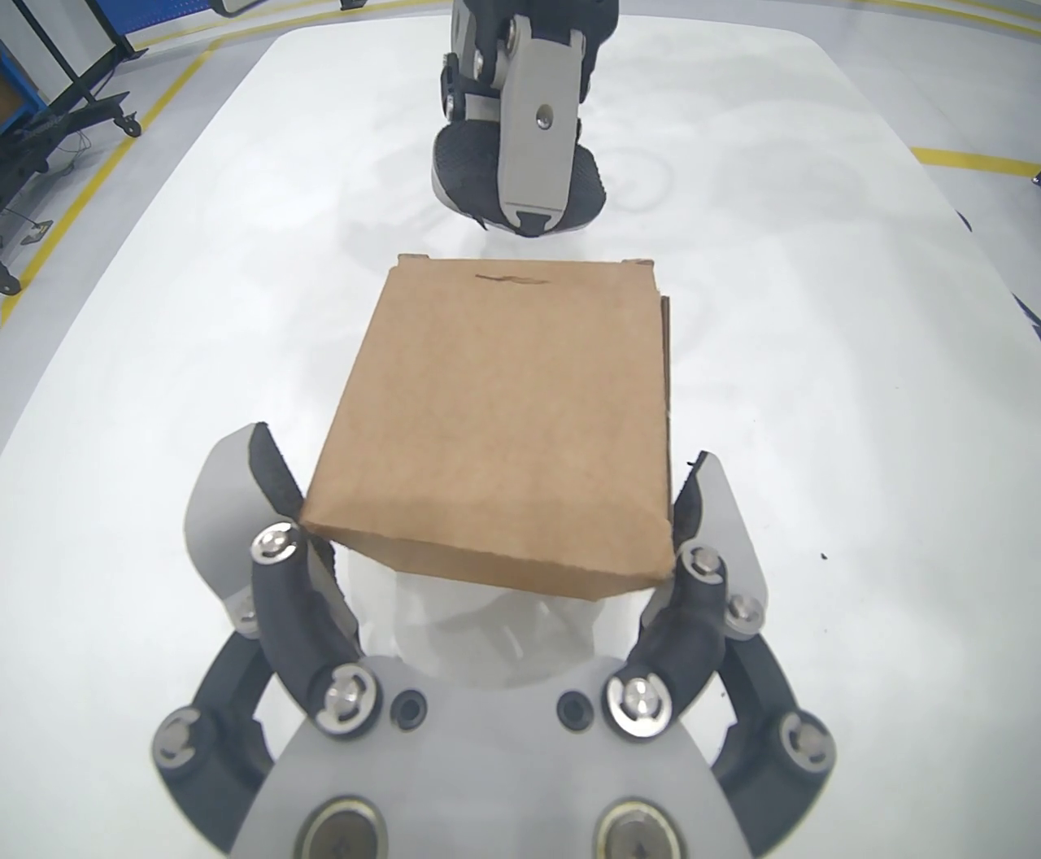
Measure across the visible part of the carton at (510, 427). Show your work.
True size ≈ 8.3 cm
Opposite edges: (332, 424), (668, 431)
Size in pixels = √((668 - 332)² + (431 - 424)²) = 336 px
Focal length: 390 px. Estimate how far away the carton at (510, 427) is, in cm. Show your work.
Depth = focal length · true size / size in pixels = 390 · 8.3 / 336 = 9.6 cm
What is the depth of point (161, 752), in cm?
5.7
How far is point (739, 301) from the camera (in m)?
0.210
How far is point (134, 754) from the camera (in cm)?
12.7
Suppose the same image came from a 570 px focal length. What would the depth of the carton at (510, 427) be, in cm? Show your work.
Depth = focal length · true size / size in pixels = 570 · 8.3 / 336 = 14.1 cm
